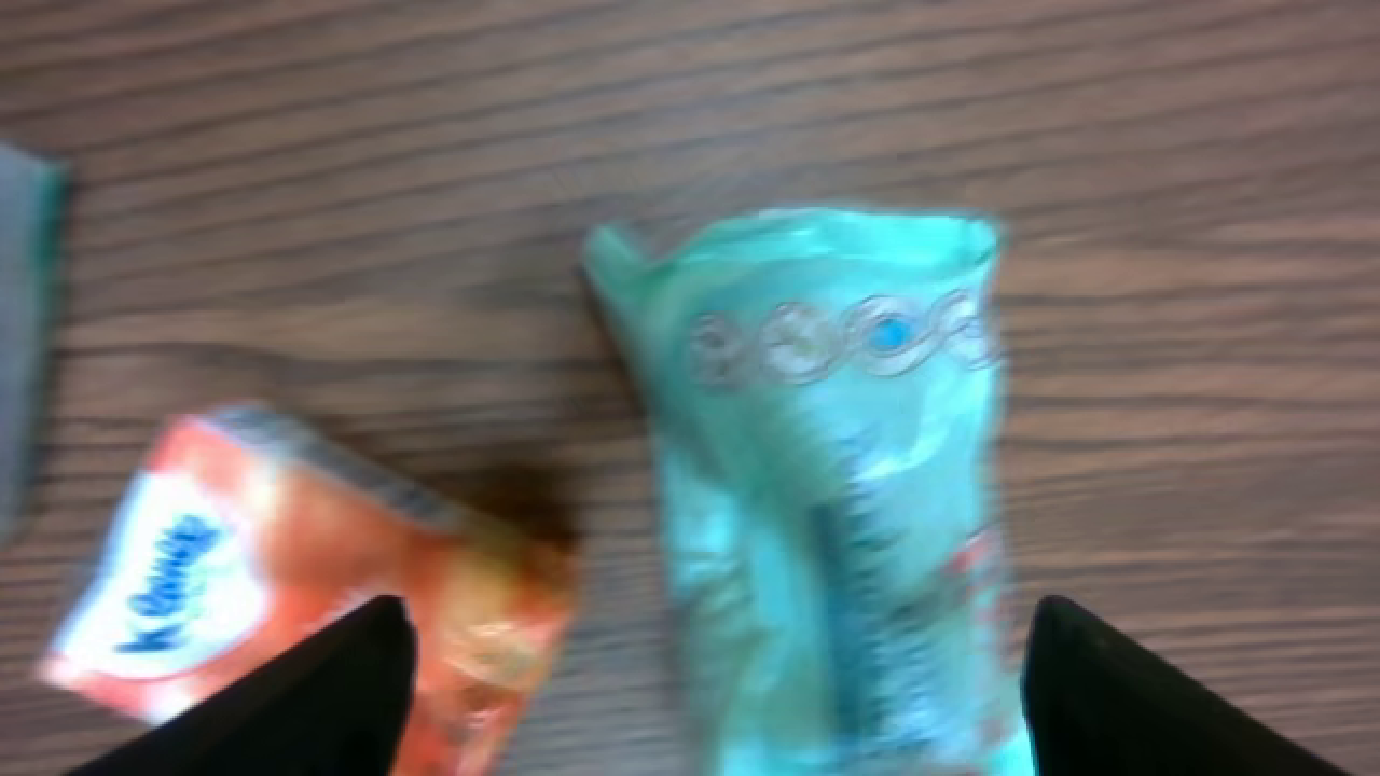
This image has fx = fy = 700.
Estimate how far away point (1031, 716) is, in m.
0.08
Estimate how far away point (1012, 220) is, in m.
0.15
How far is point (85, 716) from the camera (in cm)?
14.3
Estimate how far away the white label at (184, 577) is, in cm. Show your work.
Actual size ≈ 3.2 cm
Edges: (137, 677), (219, 506)
Size in pixels = √((219 − 137)² + (677 − 506)²) = 190 px
Distance = focal length × actual size ÷ size in pixels = 700 × 3.2 ÷ 190 = 11.8 cm
